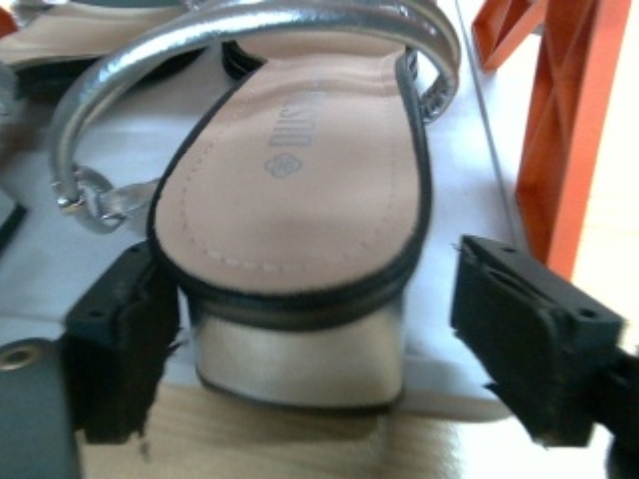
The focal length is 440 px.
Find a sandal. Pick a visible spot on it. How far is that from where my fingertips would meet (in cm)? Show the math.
Where the fingertips would meet: at (312, 264), depth: about 11.2 cm
Sandal: at (290, 198), depth: about 8.1 cm
Ahead = object depth - fingertip depth = 8.1 - 11.2 = -3.1 cm
Right of the fingertips: about -0.7 cm
Down from the fingertips: about -1.4 cm
Straight-line distance = sqrt(ahead^2 + right^2 + down^2) = sqrt((-3.1)^2 + (-0.7)^2 + (-1.4)^2) = 3.5 cm
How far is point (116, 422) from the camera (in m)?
0.07
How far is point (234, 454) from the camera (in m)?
0.11
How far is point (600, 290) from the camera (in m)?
0.13
